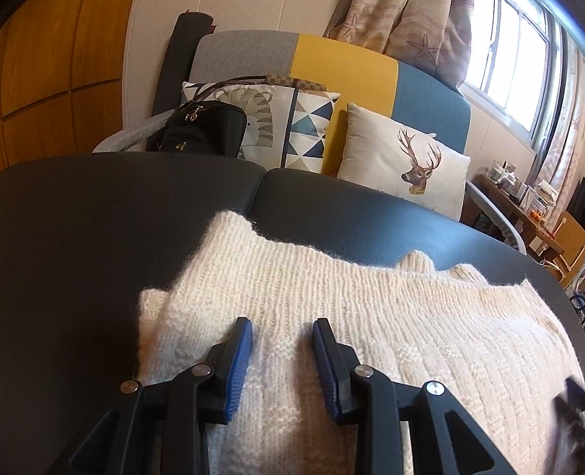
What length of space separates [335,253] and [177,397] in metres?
0.189

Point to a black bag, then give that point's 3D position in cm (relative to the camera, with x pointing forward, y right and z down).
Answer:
(204, 131), at (59.2, -23.8, -29.8)

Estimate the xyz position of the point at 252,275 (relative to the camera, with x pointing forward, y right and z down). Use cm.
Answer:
(13.8, -2.3, 2.2)

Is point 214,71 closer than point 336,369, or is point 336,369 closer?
point 336,369

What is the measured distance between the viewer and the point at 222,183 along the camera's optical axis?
293 mm

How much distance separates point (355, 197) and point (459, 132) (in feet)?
2.744

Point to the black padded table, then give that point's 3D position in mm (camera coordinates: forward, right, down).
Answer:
(90, 241), at (172, -192, -2)

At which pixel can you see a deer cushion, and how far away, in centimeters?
(405, 166), 69.3 centimeters

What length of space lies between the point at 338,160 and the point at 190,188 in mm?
625

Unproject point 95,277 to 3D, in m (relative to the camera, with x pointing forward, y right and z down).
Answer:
(0.145, -0.158, 0.028)

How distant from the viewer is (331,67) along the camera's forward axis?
2.270 ft

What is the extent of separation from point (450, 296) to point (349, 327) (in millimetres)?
106

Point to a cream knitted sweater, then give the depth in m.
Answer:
(365, 308), 0.140 m

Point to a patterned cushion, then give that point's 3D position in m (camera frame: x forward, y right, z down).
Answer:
[286,123], at (0.661, -0.013, -0.338)

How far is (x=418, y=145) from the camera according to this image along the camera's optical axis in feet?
2.270

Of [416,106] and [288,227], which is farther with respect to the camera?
[416,106]

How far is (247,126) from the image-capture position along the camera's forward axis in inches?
26.29

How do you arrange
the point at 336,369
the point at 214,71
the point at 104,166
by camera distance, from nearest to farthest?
the point at 336,369
the point at 104,166
the point at 214,71

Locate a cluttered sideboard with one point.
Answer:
(523,206)

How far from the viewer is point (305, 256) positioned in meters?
0.165

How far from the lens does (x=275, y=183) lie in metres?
0.315

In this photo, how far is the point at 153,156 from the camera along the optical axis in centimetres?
33.4

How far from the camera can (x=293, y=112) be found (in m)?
0.650
